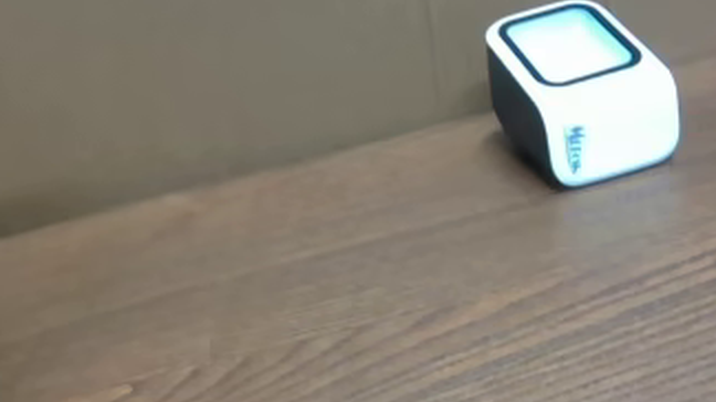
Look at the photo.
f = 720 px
[request] Could you estimate how far the scanner @ (580, 91) is from the camera in meters? Roughly is fine.
[reply] 0.48m.
[request] Depth reading at the spot at pixel (158, 135) in meters? Roughly is fine.
[reply] 0.61m.
[request] Find which of the spot at pixel (387, 321) and the spot at pixel (637, 206) lies farther from the camera.
[reply] The spot at pixel (637, 206).
[request] 1m — is the spot at pixel (266, 197) closer than that to the camera?
[reply] Yep.
